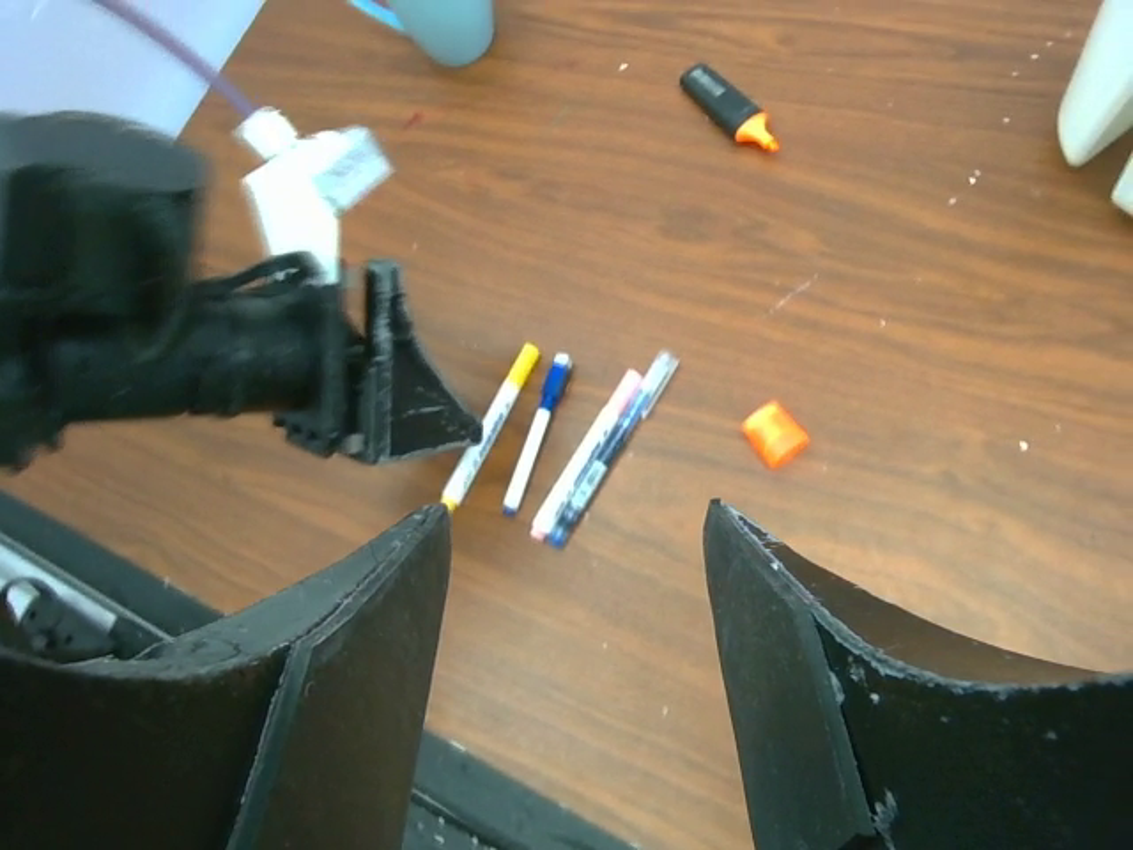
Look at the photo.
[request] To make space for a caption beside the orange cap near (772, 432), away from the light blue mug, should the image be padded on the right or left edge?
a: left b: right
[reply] b
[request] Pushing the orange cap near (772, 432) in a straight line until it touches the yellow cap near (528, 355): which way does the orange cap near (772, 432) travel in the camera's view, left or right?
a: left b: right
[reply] a
